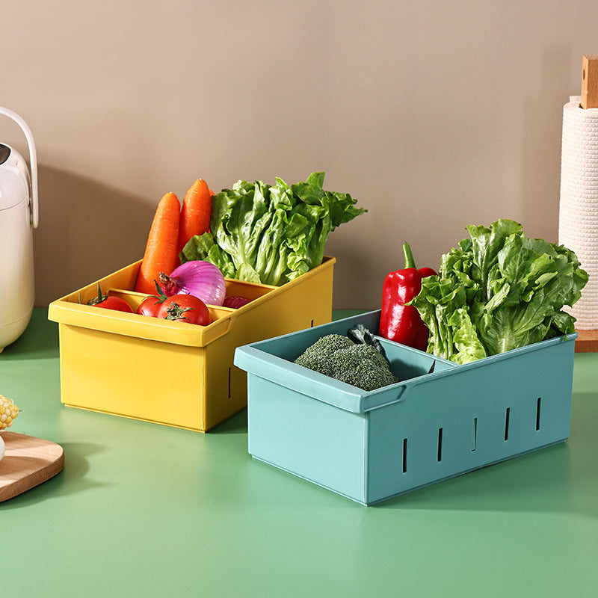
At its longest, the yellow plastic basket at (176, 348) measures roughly 0.3 m.
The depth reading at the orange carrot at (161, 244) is 1.6 m.
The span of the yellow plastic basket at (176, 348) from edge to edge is 0.2 m.
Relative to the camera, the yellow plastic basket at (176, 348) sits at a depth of 1.4 m.
